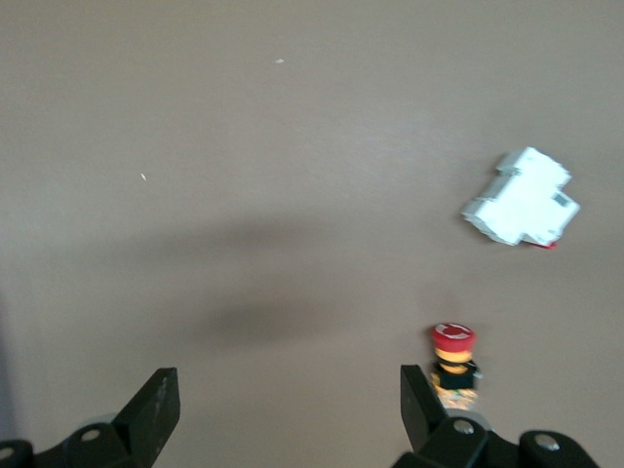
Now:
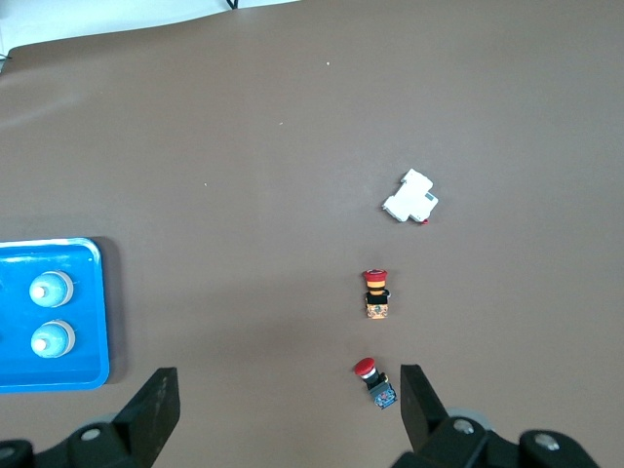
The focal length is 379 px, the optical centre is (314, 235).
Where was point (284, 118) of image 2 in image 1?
[285, 50]
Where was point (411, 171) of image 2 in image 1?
[531, 152]
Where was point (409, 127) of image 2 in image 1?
[519, 67]
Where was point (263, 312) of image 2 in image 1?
[255, 396]
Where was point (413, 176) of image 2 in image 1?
[534, 162]
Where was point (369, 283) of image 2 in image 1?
[440, 352]
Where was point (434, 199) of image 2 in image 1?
[570, 204]
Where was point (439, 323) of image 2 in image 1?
[553, 409]
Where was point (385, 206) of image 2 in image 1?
[475, 215]
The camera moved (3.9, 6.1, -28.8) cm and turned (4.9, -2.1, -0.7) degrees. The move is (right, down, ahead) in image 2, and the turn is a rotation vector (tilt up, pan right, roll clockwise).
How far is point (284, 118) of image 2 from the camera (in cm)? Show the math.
Same point in image 1: (285, 50)
Lens distortion: small
Without the rotation = (285, 50) rotated by (-4.9, 2.1, 0.7) degrees = (302, 89)
Disparity in y = 89 − 118 = -29 px
Pixels from centre = 89 − 235 = -146 px
Depth = (focal length × move down − pixels from centre × move ahead) / disparity = (379 × 6.1 − (-146) × (-28.8)) / (-29) = (2311.9 − 4204.8) / (-29) = -1892.9 / (-29) = 65.3 cm
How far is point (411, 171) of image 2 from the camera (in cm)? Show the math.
Same point in image 1: (531, 152)
Lens distortion: small
Without the rotation = (531, 152) rotated by (-4.9, 2.1, 0.7) degrees = (547, 187)
Disparity in x = 547 − 411 = 136 px
Pixels from centre = 547 − 314 = 233 px
Depth = (focal length × move right − pixels from centre × move ahead) / disparity = (379 × 3.9 − 233 × (-28.8)) / 136 = (1478.1 − (-6710.4)) / 136 = 8188.5 / 136 = 60.2 cm
